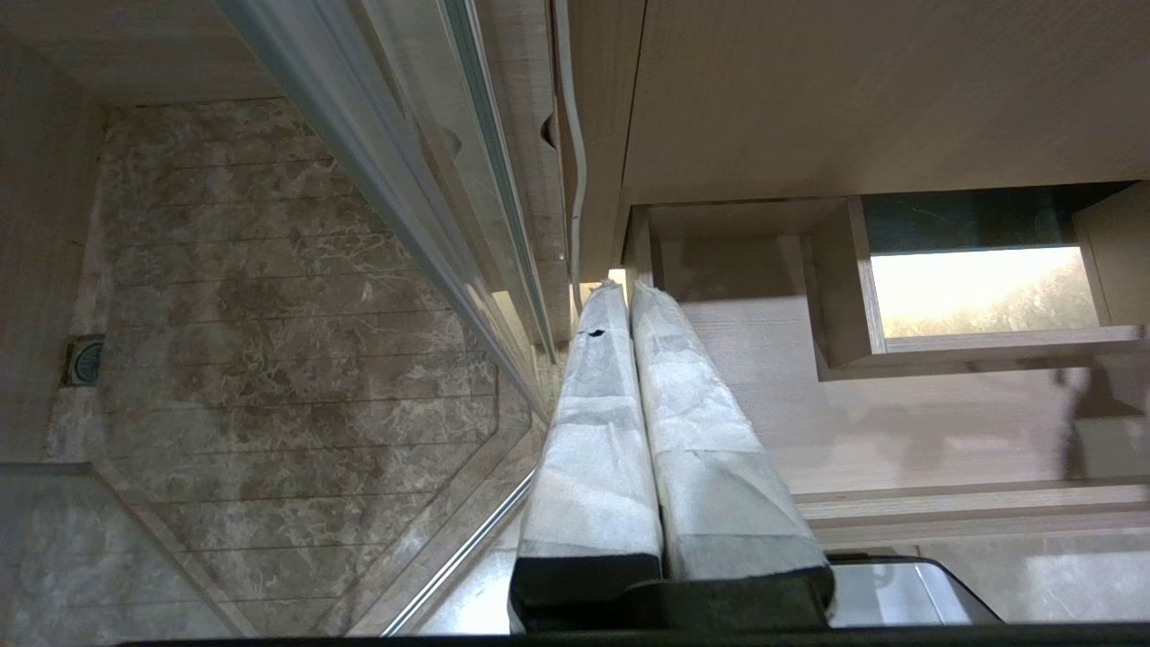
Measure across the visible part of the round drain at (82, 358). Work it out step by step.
Real size ≈ 8.9 cm
Edge pixels: (78, 386), (87, 334)
Size in the image = √((87 - 78)² + (386 - 334)²) = 53 px
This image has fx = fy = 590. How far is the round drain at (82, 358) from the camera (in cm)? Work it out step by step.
Distance from the camera = focal length × real size / size in the image = 590 × 8.9 / 53 = 99.1 cm
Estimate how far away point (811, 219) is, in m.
0.730
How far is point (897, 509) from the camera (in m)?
0.618
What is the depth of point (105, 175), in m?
1.073
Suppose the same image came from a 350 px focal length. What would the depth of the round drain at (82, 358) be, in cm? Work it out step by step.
Distance from the camera = focal length × real size / size in the image = 350 × 8.9 / 53 = 58.8 cm
